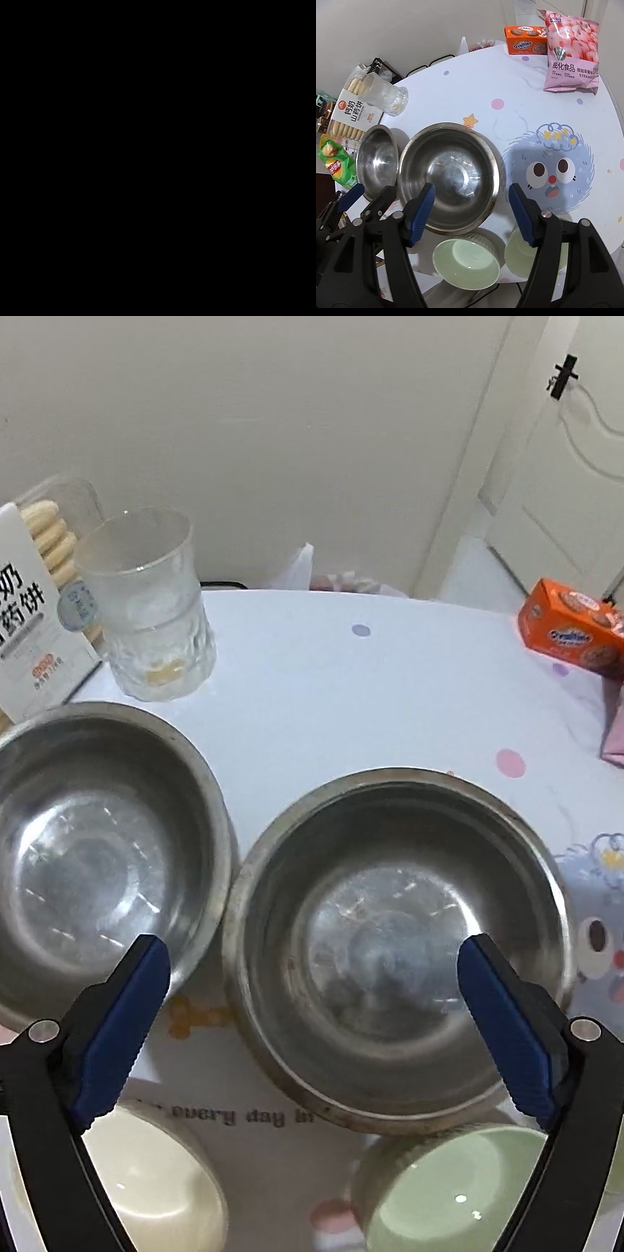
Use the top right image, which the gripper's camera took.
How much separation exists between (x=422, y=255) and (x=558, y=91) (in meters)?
0.466

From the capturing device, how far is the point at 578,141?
21.2 centimetres

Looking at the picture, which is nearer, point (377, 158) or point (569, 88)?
point (569, 88)

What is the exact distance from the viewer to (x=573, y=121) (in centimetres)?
21.9

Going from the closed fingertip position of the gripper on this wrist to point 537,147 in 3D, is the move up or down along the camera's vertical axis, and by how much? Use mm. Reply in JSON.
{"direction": "up", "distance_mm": 43}

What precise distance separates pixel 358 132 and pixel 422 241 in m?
0.336

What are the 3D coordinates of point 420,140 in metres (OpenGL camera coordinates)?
(-0.089, 0.024, -0.250)

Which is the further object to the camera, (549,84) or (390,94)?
(390,94)

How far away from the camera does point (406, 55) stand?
79.2cm

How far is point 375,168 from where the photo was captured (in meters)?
0.345

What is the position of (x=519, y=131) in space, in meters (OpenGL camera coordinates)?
(0.088, 0.041, -0.250)

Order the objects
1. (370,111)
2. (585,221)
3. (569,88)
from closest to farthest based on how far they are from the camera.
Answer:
(585,221), (569,88), (370,111)

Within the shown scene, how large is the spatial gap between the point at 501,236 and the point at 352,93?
482mm

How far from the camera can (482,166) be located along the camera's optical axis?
0.243 meters

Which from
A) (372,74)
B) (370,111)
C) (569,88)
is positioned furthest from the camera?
(370,111)

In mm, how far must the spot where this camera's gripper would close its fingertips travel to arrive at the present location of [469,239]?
125

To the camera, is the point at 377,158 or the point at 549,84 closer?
the point at 549,84

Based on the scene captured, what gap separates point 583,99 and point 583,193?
0.608 ft

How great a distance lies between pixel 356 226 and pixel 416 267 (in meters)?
0.341

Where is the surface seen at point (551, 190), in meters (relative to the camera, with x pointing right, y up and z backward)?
(0.142, -0.065, -0.220)

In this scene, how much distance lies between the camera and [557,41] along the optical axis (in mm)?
158

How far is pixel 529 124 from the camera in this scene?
0.245 m

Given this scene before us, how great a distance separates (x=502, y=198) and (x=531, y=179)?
0.059 m

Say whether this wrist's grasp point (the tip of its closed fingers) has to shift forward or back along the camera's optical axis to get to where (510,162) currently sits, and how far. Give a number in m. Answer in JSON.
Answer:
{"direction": "forward", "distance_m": 0.117}

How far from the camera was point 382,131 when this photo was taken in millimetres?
300

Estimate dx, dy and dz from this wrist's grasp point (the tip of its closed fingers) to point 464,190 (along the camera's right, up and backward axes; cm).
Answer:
(-1.2, -3.5, -13.3)

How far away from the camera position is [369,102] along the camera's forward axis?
0.868 ft
